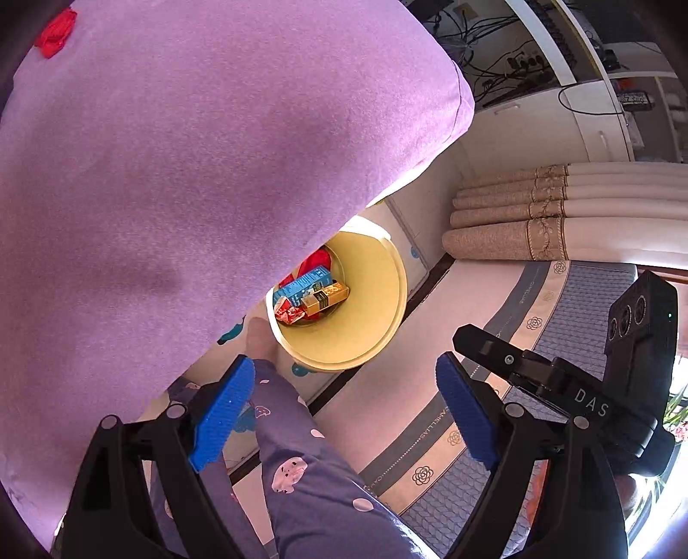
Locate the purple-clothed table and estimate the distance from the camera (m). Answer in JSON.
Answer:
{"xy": [172, 172], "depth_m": 0.125}

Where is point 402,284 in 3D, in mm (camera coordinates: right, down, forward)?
(118, -6, 538)

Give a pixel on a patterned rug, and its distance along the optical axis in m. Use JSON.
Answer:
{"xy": [559, 344], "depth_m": 0.393}

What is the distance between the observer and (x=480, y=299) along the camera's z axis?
67.2 cm

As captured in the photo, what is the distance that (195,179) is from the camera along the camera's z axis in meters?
0.13

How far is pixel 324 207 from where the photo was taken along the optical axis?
0.19 meters

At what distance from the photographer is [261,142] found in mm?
146

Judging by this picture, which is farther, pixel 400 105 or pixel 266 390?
pixel 266 390

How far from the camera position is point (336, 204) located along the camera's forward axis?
19.5 cm

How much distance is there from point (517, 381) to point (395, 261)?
422 millimetres

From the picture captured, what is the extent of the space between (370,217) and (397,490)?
28.45 inches

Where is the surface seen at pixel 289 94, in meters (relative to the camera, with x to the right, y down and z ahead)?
(-0.039, -0.135, 0.146)

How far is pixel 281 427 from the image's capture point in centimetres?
45.1

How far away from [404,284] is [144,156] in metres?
0.49

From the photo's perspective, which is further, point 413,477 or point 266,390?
point 266,390

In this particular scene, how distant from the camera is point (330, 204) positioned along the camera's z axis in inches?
7.55

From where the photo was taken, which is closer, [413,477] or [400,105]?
[400,105]

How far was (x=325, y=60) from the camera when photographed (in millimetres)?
152

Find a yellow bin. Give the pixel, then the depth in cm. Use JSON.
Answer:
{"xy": [370, 327], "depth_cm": 58.9}

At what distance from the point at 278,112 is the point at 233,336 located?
2.033ft
